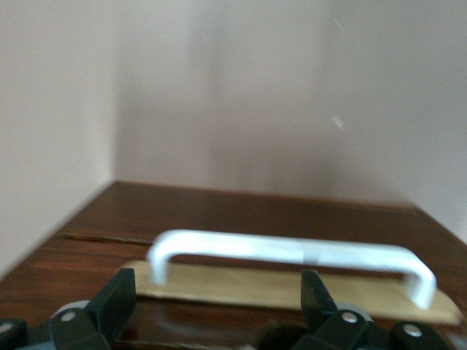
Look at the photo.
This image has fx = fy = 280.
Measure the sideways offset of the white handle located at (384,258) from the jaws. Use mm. 97 to the right
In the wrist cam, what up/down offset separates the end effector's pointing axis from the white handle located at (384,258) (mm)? 15 up
